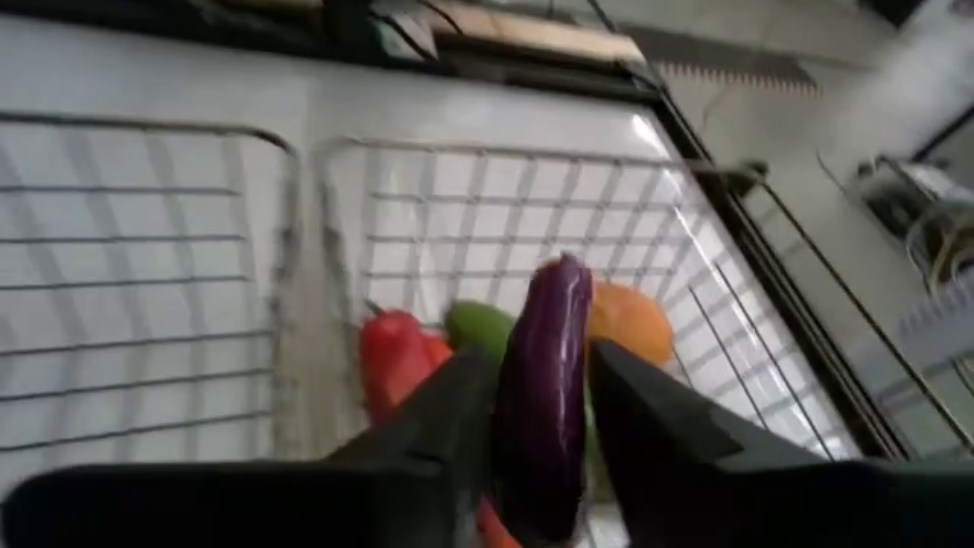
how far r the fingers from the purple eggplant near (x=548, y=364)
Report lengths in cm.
2.1 cm
